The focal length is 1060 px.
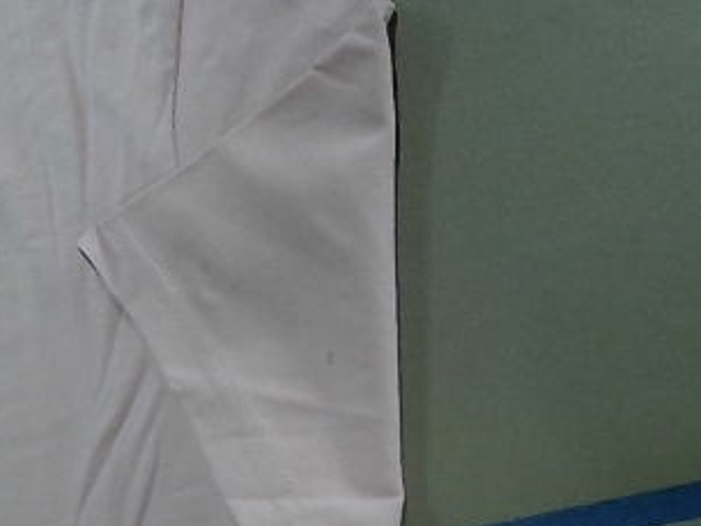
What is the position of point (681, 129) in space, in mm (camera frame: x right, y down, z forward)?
(96, -39, 303)

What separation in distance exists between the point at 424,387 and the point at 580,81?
104 millimetres

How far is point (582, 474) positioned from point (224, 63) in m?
0.18

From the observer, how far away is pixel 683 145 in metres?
0.30

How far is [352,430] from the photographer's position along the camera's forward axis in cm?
32.8

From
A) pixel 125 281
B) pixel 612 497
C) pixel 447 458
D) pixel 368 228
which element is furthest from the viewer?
pixel 125 281

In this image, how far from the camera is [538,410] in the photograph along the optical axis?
0.31 meters

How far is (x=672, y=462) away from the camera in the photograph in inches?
11.35

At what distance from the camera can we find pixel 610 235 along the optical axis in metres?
0.31

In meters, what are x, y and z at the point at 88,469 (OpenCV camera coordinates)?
(-0.087, 0.069, 0.362)

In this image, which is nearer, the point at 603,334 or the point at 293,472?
the point at 603,334

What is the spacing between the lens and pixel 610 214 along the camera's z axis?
0.31m

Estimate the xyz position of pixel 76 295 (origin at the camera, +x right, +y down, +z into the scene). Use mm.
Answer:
(-93, 11, 376)

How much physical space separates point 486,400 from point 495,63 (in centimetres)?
10.5

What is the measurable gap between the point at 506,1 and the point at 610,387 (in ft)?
0.41

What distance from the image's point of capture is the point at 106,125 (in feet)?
1.25

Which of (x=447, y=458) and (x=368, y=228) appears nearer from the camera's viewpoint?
(x=447, y=458)

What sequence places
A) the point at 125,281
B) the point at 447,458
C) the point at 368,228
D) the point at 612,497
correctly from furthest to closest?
the point at 125,281, the point at 368,228, the point at 447,458, the point at 612,497

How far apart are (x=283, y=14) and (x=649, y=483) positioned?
0.19 metres

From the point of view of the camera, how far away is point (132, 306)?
36.6 cm

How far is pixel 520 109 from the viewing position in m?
0.32

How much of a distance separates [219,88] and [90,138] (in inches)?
2.03

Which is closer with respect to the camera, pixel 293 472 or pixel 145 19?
pixel 293 472
